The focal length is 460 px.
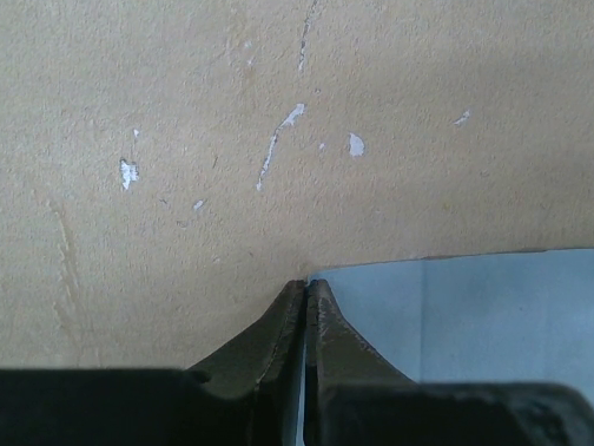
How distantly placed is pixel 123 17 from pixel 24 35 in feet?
0.093

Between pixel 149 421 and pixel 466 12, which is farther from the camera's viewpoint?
pixel 466 12

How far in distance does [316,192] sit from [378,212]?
0.86 inches

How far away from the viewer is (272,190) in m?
0.148

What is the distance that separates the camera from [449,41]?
143 mm

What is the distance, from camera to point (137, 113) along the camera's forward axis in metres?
0.142

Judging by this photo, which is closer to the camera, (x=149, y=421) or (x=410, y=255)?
(x=149, y=421)

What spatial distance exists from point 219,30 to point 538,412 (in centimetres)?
13.6

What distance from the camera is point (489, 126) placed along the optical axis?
148 millimetres

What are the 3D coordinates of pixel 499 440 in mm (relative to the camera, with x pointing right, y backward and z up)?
(13, -29, -14)

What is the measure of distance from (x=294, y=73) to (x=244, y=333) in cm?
8.3

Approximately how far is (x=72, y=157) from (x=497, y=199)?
0.138 metres

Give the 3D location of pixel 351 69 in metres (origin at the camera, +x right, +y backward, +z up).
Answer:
(0.017, -0.143, 0.049)

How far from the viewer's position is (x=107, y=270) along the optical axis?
149mm

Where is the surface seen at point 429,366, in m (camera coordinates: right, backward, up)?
(0.048, -0.161, -0.051)

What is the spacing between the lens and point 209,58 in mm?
140

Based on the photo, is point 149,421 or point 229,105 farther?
point 229,105

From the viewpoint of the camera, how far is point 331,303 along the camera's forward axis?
0.390 ft

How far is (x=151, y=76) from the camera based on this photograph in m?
0.140

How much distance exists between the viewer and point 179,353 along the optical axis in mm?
155

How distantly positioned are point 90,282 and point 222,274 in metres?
0.041
